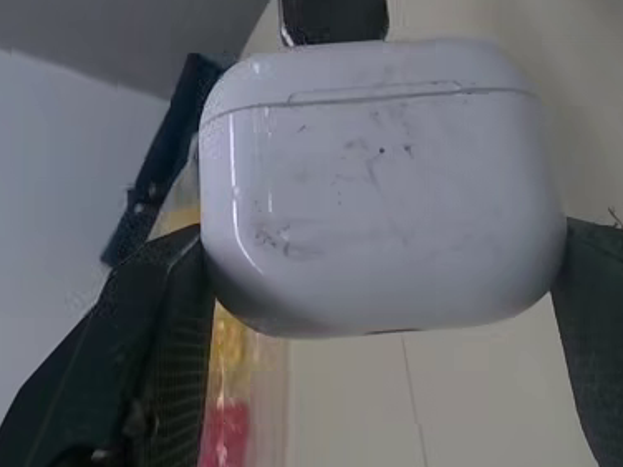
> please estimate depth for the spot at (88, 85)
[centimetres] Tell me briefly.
The spot at (88, 85) appears at a camera distance of 90.3 cm.
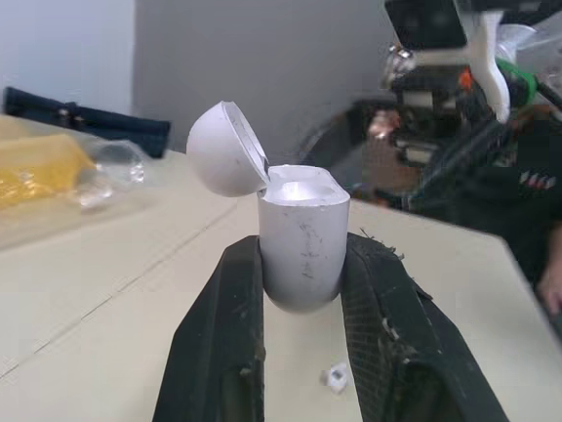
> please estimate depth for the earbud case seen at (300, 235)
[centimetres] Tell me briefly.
The earbud case seen at (300, 235) appears at a camera distance of 7.8 cm.
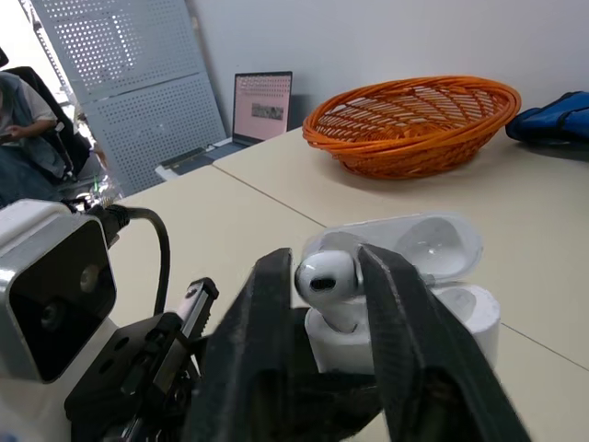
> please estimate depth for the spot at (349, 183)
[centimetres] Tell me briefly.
The spot at (349, 183) appears at a camera distance of 49.5 cm.
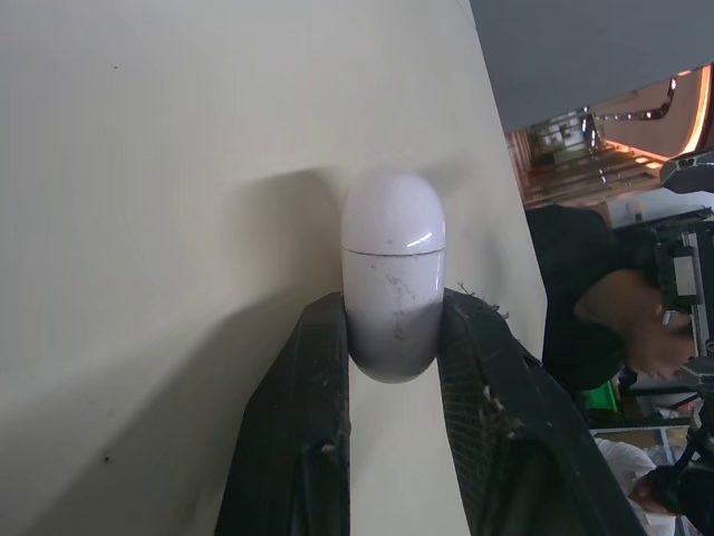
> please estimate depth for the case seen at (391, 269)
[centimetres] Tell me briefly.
The case seen at (391, 269) appears at a camera distance of 7.9 cm.
